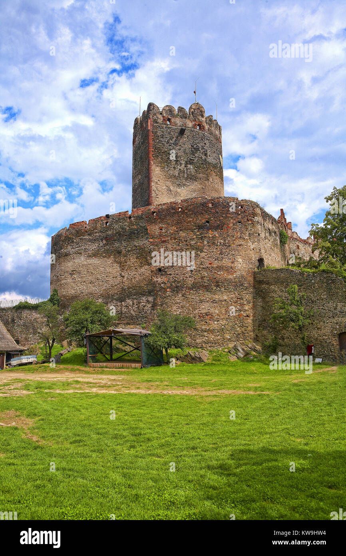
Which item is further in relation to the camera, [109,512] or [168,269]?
[168,269]

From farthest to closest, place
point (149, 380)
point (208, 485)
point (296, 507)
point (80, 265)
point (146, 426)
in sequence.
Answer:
point (80, 265) → point (149, 380) → point (146, 426) → point (208, 485) → point (296, 507)

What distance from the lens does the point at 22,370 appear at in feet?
72.4

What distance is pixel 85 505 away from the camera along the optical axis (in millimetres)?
4895

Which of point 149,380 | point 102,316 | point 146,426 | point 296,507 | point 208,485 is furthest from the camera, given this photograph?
point 102,316

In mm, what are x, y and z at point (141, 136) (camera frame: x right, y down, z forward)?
(-2798, -12634, 32781)

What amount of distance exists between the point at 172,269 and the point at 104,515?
21.1m

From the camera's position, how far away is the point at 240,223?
24.6 m

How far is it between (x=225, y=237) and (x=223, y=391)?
513 inches

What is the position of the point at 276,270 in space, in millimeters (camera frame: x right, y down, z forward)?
(6508, -491, 23156)

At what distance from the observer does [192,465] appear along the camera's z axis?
6168 mm

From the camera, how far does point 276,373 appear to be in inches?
712

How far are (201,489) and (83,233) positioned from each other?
2715 cm

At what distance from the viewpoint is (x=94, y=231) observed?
29688 millimetres

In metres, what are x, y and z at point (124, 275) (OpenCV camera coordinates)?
(-3.60, -0.19, 27.45)

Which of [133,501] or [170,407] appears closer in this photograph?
[133,501]

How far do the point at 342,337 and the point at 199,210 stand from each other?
11865 mm

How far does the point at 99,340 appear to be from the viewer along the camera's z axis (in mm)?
24484

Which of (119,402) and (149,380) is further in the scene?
(149,380)

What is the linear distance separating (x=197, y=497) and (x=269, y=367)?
51.1 feet

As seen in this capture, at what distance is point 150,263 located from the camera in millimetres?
26312

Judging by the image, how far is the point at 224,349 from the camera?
22828mm

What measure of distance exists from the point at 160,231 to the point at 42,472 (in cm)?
2116
